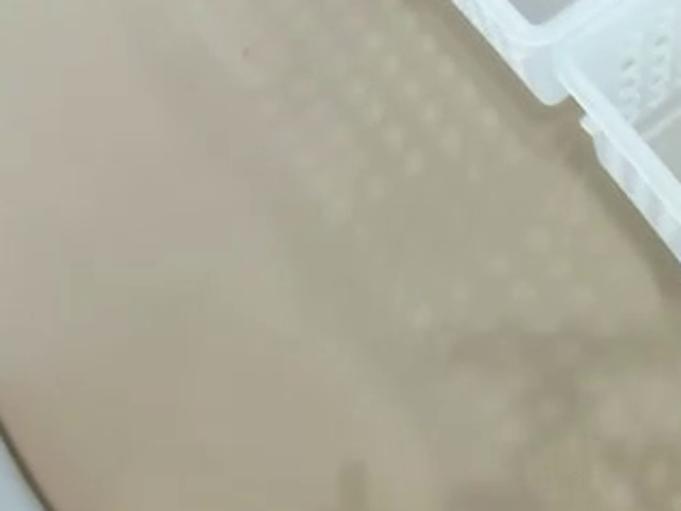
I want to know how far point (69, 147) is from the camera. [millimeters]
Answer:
Approximately 312 millimeters.
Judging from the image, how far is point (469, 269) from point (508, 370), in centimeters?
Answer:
Approximately 3.6 centimeters.
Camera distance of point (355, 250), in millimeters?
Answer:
Approximately 268 millimeters.
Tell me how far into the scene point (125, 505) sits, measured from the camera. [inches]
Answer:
Approximately 10.9 inches.
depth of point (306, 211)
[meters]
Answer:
Approximately 0.275 meters.
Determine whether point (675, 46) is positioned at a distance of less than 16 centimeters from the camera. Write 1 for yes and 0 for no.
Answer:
0
